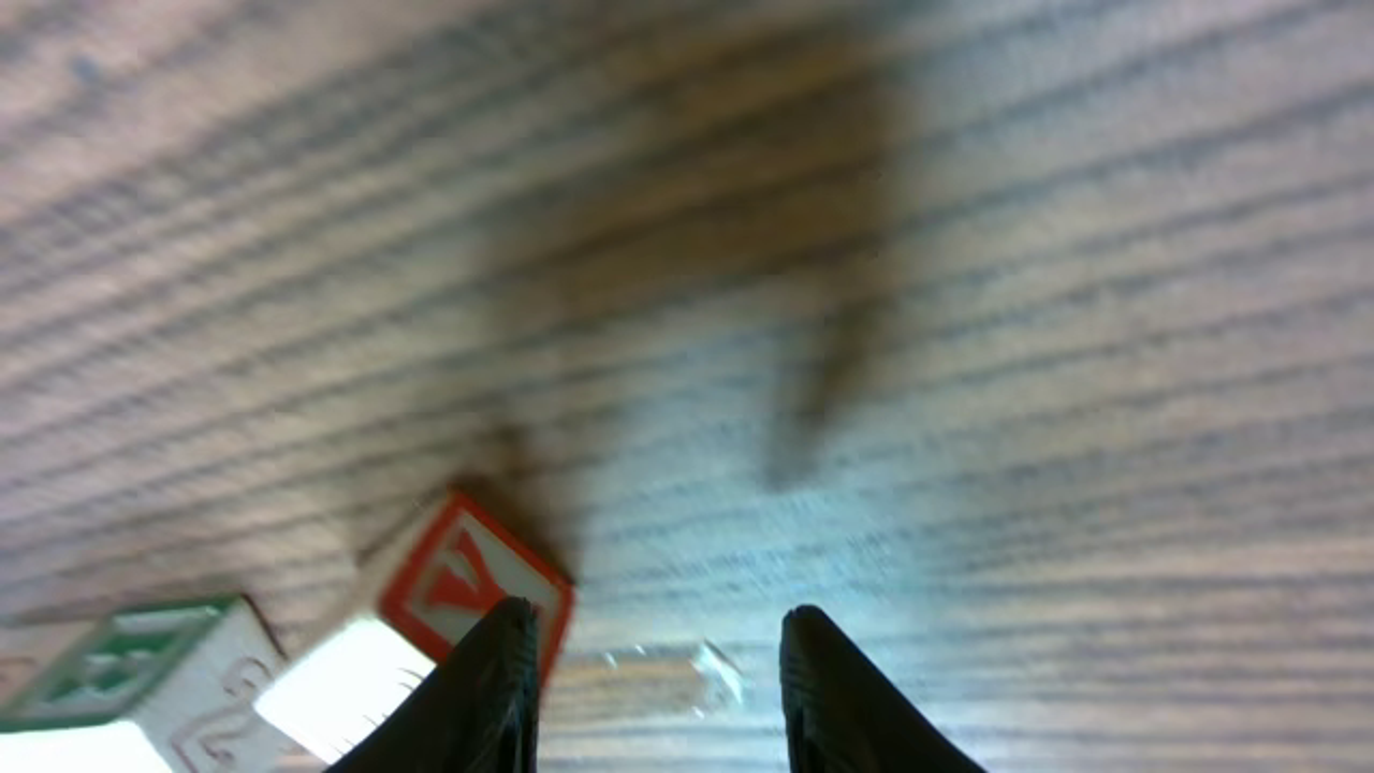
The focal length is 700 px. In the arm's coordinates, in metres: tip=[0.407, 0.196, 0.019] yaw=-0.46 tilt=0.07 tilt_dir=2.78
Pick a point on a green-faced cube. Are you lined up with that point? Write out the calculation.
Green-faced cube: at (132, 688)
Going straight down, the gripper lands at: (690, 533)
Error right in the image ≈ -0.091 m
Error up in the image ≈ -0.023 m
Image right, in the arm's axes = (cos(yaw), sin(yaw)) = (cos(-0.46), sin(-0.46)) = (0.896, -0.444)
Image up, in the arm's axes = (-sin(yaw), cos(yaw)) = (0.444, 0.896)
Move = error right * image right + error up * image up = -0.091 * (0.896, -0.444) + (-0.023) * (0.444, 0.896) = (-0.092, 0.020) m
Goal = tip + move = (0.407, 0.196) + (-0.092, 0.020) = (0.315, 0.216) m
Length of the move = sqrt((-0.092)^2 + 0.020^2) = 0.094 m
Lined up (within 0.02 m)? 0.094 >= 0.02, so no
